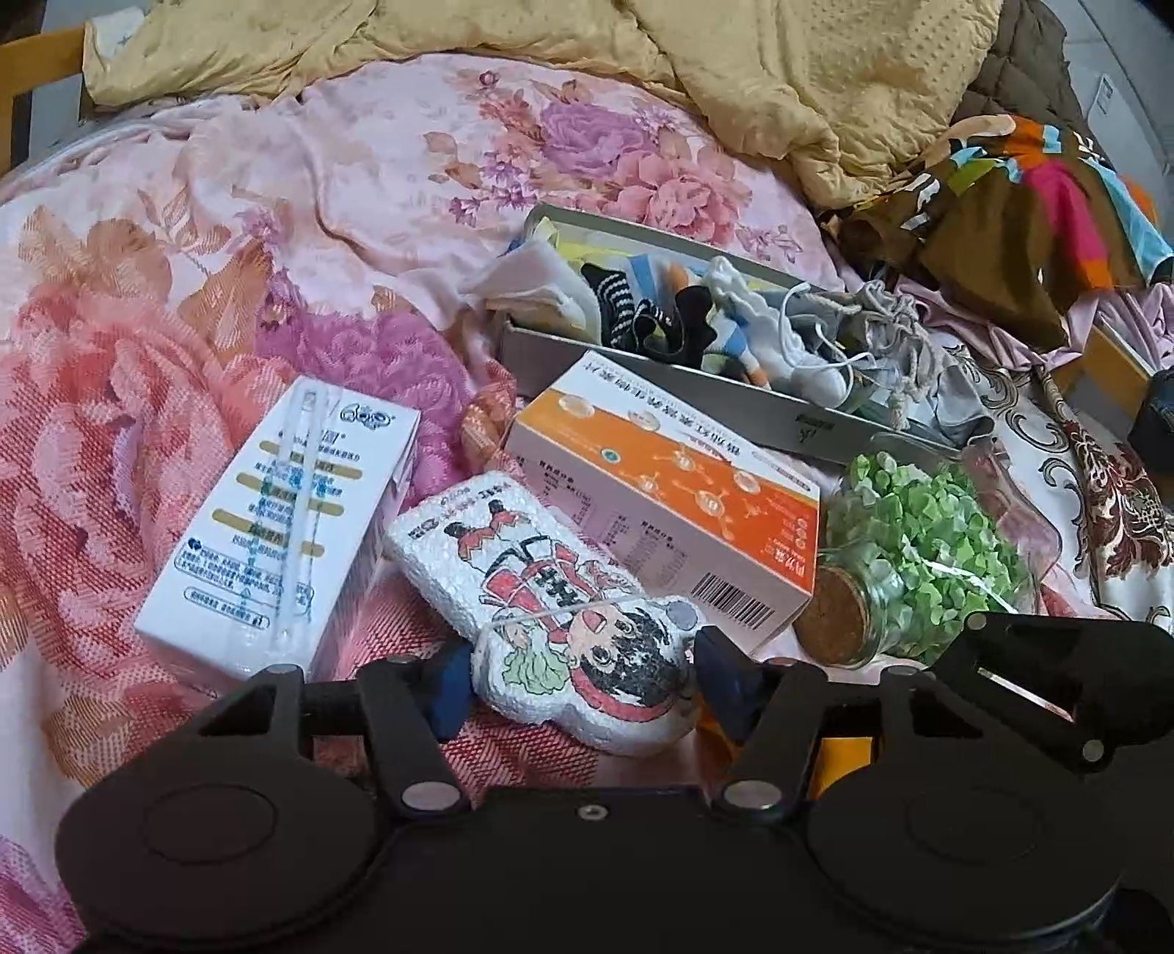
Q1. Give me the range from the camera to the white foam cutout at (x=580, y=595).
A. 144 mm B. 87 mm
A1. A.

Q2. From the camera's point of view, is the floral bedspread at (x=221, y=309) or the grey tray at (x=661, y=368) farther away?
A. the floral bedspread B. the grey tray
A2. B.

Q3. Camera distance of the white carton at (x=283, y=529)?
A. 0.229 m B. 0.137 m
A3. B.

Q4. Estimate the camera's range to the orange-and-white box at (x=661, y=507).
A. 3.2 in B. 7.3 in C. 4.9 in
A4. B.

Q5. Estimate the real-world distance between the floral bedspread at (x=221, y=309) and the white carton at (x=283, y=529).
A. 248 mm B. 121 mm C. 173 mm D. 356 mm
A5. B.

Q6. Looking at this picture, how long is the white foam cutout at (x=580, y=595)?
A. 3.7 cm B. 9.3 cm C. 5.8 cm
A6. B.

